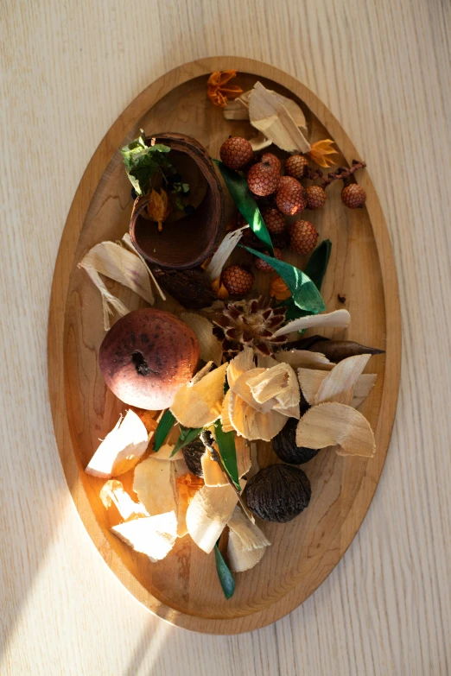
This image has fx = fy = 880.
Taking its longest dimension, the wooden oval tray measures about 369 millimetres.
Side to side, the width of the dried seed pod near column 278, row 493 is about 40 millimetres.
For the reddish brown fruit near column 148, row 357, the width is 61 millimetres.
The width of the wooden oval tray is 227 millimetres.
